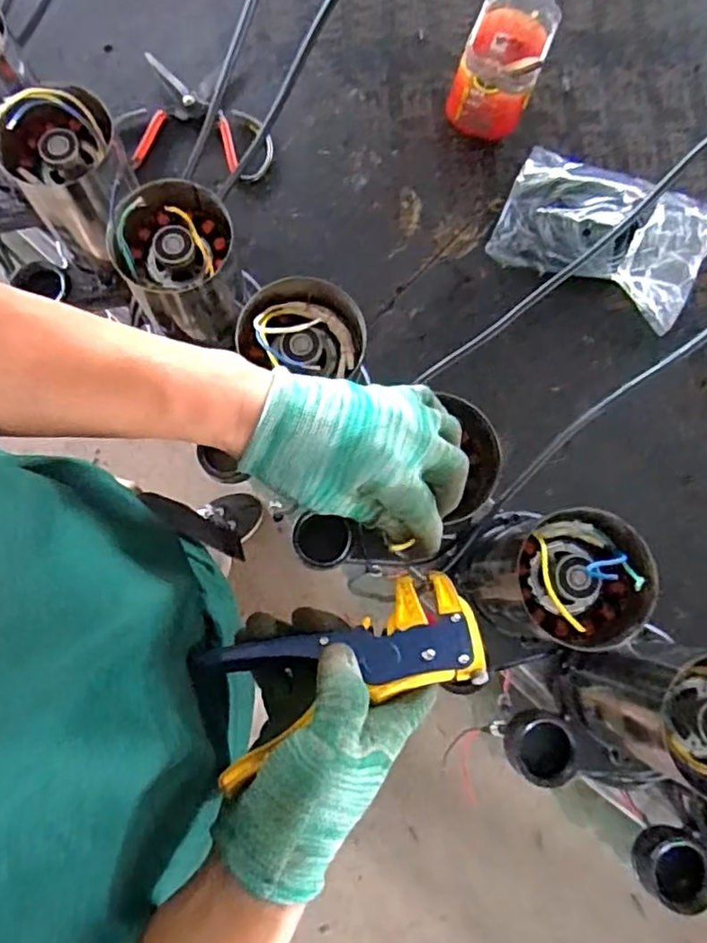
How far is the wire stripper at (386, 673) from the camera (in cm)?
38.4
